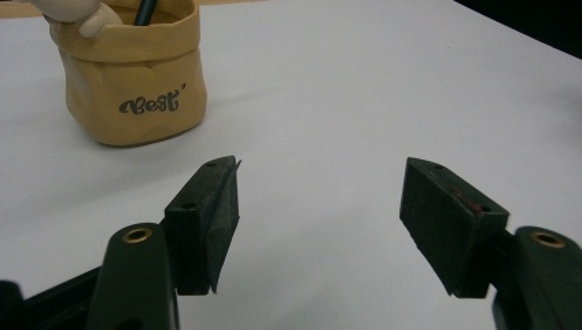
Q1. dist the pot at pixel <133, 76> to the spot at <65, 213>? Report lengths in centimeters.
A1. 8.0 cm

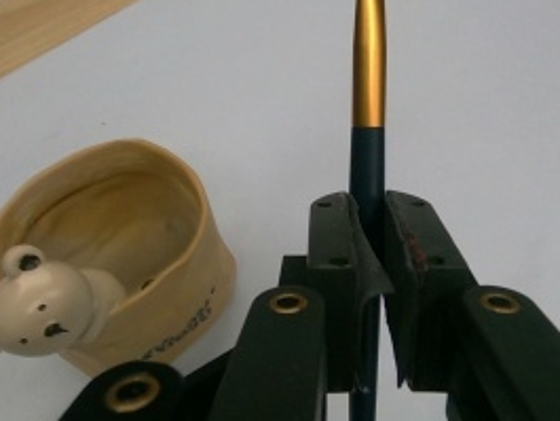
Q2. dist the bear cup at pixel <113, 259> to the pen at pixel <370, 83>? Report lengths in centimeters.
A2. 17.7 cm

